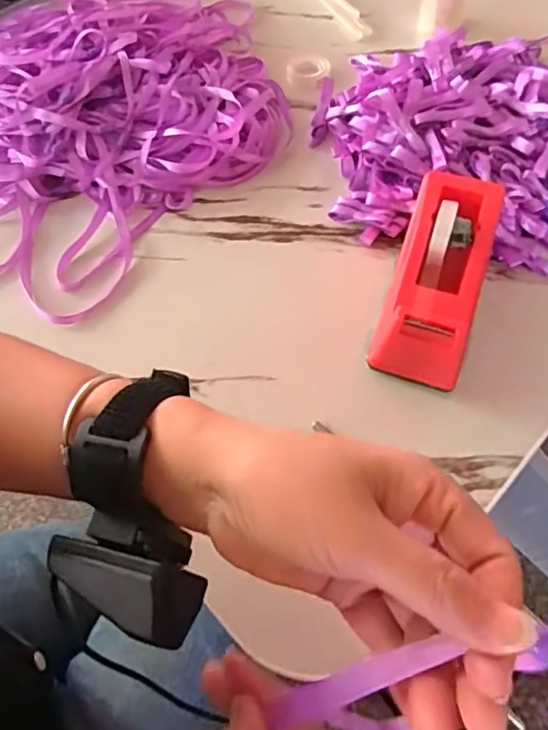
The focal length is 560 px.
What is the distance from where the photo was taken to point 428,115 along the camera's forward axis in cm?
47.8

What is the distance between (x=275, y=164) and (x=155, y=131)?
0.120 m

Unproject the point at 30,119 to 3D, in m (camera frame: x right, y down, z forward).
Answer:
(-0.229, -0.234, 0.475)

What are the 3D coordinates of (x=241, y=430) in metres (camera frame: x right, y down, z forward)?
(-0.013, 0.022, 0.214)

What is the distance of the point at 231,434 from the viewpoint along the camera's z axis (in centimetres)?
21.3

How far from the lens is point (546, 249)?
0.471 metres

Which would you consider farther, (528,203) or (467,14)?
(467,14)

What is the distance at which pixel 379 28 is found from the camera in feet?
2.040

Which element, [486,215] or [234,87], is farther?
[234,87]

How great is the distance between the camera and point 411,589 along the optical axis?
190 mm

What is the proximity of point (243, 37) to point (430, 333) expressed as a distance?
0.463m

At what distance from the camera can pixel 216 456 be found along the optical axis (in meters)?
0.210

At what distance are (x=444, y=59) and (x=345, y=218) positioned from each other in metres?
0.209

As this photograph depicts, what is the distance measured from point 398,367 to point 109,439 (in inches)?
9.47

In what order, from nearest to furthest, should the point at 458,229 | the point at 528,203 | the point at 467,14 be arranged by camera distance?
the point at 458,229 < the point at 528,203 < the point at 467,14

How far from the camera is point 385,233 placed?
474 millimetres

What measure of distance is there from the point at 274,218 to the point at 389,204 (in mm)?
101

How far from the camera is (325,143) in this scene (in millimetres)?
527

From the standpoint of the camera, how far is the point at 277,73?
1.947 feet

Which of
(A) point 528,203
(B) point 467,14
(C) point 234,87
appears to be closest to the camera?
(A) point 528,203

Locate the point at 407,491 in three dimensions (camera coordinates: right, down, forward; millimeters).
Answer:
(45, 41, 209)

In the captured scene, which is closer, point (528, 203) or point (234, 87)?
point (528, 203)

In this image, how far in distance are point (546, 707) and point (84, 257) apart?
39.37 inches
